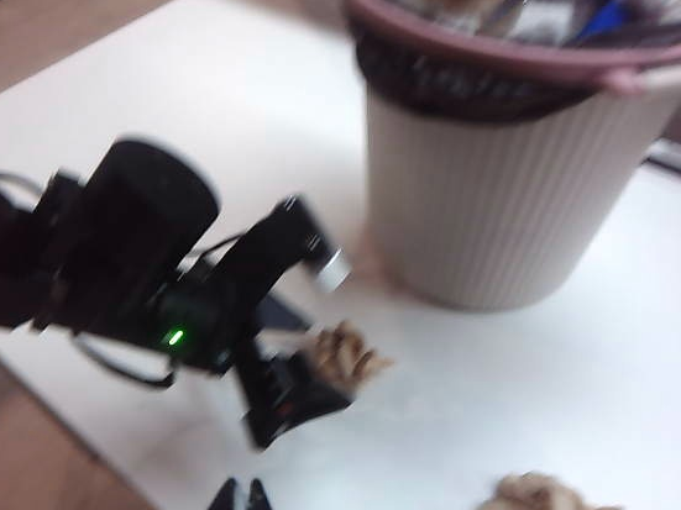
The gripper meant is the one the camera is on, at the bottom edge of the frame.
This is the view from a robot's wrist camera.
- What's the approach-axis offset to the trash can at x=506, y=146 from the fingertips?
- Roughly 0.251m.
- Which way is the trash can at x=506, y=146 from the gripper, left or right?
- right
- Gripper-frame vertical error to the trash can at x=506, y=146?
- Down 0.026m.
